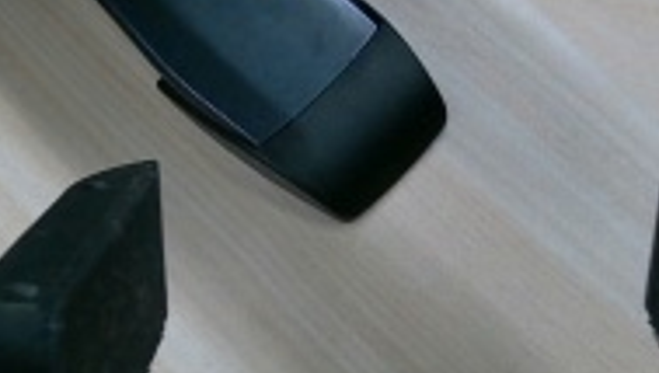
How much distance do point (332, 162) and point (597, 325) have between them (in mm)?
72

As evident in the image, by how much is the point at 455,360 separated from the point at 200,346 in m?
0.060

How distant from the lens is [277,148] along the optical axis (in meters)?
0.181

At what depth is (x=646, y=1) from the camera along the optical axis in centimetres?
19.4

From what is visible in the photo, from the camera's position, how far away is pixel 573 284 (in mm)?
176

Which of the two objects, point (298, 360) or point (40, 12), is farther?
point (40, 12)

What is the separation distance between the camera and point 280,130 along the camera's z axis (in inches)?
7.12

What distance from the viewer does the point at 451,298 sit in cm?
17.9

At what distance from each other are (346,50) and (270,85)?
0.067 ft

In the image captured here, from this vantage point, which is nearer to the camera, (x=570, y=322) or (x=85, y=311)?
(x=85, y=311)

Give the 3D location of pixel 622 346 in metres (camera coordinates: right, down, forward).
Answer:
(0.066, 0.036, 0.171)

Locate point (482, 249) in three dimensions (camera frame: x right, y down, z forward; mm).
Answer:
(37, 15, 181)

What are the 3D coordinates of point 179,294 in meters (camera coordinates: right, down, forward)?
(-0.036, 0.026, 0.186)

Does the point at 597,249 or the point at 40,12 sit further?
the point at 40,12

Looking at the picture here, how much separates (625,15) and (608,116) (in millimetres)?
29

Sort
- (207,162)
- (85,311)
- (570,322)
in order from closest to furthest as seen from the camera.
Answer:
(85,311), (570,322), (207,162)

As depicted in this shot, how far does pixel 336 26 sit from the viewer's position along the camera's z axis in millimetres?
185

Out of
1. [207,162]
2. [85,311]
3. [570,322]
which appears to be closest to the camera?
[85,311]

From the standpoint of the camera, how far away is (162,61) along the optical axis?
0.189 m

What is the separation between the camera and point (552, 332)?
0.569 feet

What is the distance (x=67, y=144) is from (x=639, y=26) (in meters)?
0.152

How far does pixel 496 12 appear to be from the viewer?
19.8 cm

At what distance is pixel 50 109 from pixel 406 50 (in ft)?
0.317
